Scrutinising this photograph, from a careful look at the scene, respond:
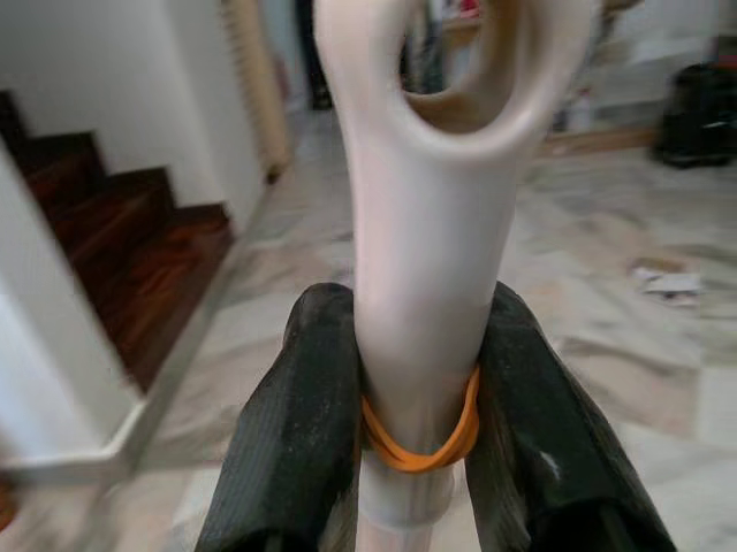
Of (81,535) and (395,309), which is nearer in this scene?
(395,309)

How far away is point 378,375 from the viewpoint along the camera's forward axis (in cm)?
7.1

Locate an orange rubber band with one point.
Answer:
(418, 462)

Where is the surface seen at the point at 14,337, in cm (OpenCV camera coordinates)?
(-64.8, 11.3, 84.3)

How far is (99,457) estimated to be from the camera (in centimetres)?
97.8

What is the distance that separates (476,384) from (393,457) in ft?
0.058

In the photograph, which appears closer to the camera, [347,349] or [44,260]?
[347,349]

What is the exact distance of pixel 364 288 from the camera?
2.64 inches

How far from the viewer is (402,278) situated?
6.2 centimetres

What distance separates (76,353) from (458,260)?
104.4cm

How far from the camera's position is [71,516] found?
3.137 ft

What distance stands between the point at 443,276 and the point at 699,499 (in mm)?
1042

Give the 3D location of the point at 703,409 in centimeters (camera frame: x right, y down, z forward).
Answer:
(68.6, 28.1, 97.2)

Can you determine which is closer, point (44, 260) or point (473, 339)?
point (473, 339)

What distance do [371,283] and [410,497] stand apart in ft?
0.169

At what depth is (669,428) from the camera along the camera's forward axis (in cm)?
94.5

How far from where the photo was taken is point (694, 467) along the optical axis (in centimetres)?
87.7

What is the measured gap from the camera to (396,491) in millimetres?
90
